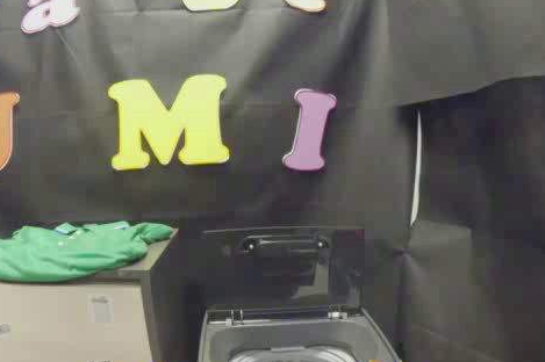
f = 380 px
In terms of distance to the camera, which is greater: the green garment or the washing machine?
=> the washing machine
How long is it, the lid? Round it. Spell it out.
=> fifteen inches
